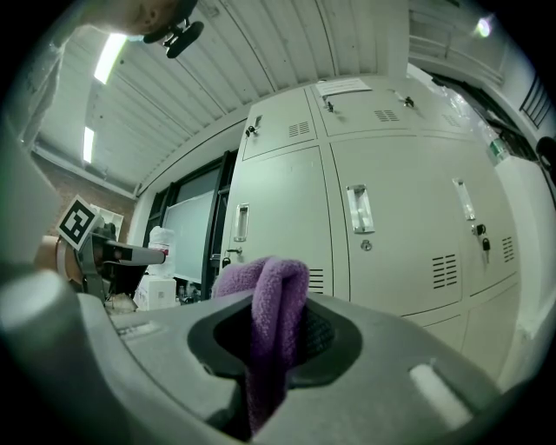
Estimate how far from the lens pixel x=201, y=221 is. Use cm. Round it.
167 centimeters
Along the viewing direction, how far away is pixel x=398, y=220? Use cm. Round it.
21 centimeters
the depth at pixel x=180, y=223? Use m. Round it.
1.91 meters
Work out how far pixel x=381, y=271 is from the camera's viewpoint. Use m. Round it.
0.20 meters
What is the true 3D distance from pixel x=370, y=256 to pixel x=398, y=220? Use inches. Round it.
4 inches
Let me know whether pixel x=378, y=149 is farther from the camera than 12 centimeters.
yes
